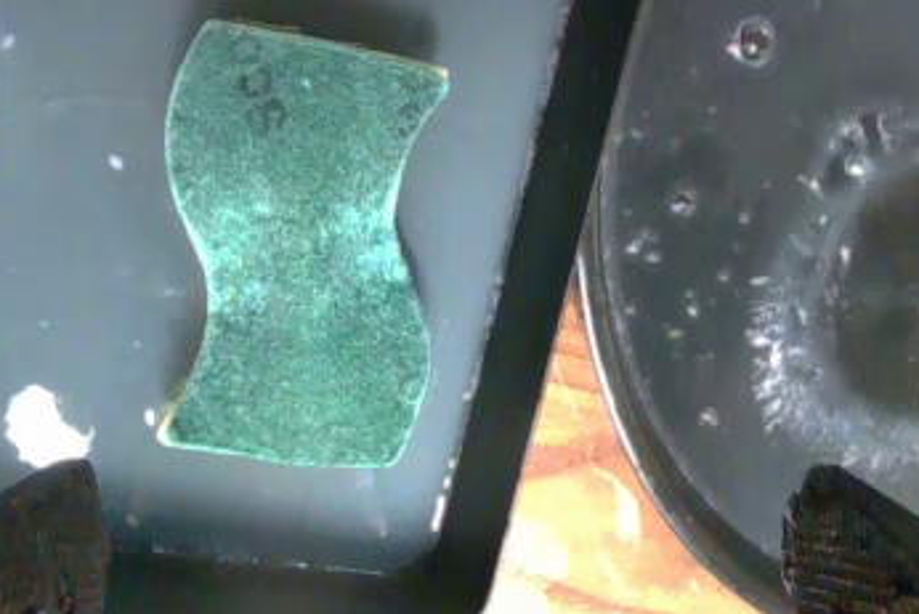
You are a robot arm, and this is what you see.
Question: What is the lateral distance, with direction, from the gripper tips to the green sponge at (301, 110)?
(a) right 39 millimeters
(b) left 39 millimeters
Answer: (b)

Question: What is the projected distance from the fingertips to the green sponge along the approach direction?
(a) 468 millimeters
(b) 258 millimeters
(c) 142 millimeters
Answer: (c)

